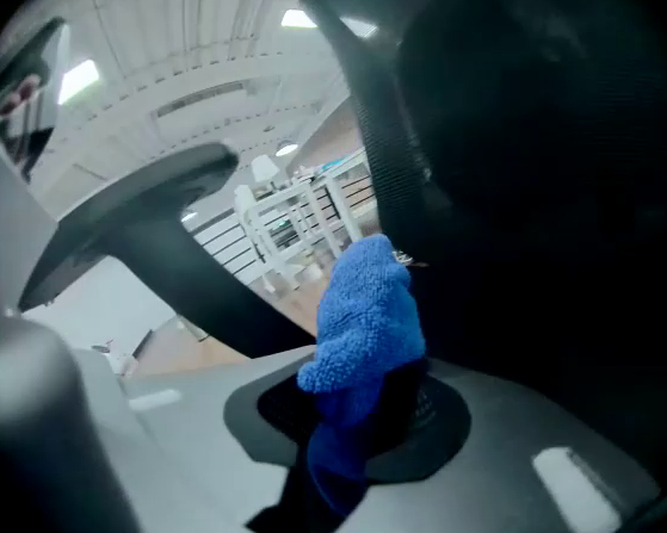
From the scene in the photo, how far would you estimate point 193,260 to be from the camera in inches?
5.24

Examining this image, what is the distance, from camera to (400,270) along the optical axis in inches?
3.33

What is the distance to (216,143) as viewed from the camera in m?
0.111

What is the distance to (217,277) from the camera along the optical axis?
0.477ft

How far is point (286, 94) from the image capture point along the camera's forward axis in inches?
102.98

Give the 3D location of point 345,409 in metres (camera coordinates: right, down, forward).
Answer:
(0.004, 0.066, 0.071)

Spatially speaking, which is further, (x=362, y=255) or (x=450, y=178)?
(x=450, y=178)

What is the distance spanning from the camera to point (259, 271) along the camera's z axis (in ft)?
7.896

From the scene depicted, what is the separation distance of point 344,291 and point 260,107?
14.052 ft

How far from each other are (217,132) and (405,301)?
14.861 ft

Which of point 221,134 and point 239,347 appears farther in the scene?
point 221,134

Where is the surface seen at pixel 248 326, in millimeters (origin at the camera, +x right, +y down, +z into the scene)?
(-80, 56, 161)

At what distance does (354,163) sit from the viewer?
1004 millimetres

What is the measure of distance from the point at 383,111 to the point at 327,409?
23.1 centimetres

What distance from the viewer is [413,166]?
151 millimetres

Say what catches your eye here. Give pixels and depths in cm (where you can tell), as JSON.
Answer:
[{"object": "dark seat", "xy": [564, 194]}, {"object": "cloth", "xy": [368, 315], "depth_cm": 7.3}]

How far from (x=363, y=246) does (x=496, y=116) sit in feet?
0.506

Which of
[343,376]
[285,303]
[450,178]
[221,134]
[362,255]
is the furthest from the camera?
[221,134]
